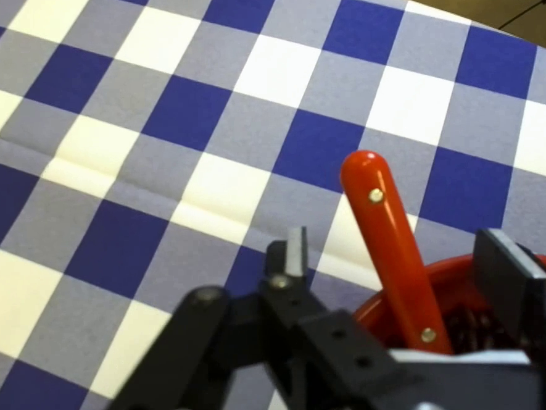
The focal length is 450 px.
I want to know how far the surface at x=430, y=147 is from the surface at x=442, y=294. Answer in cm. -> Approximately 9.6 cm.
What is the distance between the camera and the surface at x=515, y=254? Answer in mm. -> Approximately 139 mm.
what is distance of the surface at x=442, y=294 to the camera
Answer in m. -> Approximately 0.175 m.
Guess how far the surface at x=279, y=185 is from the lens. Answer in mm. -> Approximately 245 mm.
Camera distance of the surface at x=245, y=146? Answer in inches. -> Approximately 10.1 in.
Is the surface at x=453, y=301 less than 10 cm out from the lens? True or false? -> False.
